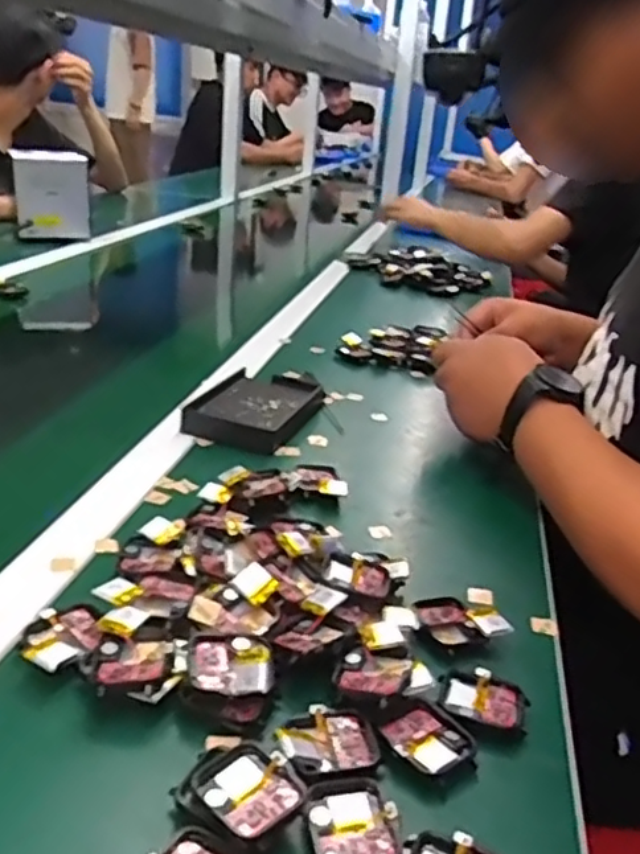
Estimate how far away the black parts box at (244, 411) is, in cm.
73.9
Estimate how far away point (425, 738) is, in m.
0.374
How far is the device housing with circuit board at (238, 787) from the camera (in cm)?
32.8
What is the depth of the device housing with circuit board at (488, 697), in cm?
40.6
